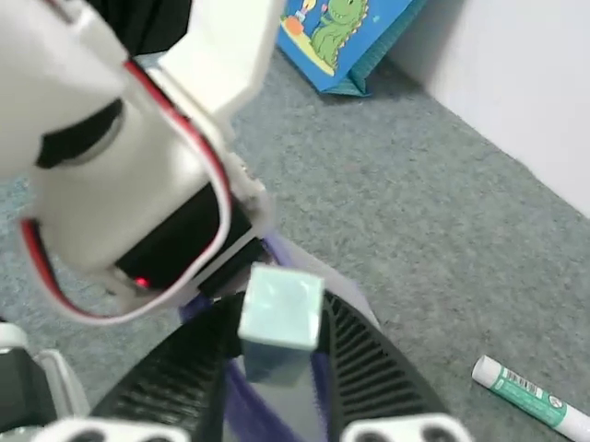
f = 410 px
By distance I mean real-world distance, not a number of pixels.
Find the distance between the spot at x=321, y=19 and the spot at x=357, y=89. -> about 10 cm
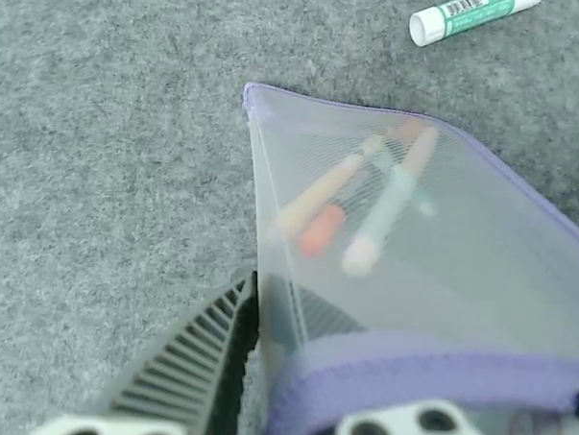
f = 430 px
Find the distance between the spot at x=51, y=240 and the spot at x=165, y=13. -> about 15 cm
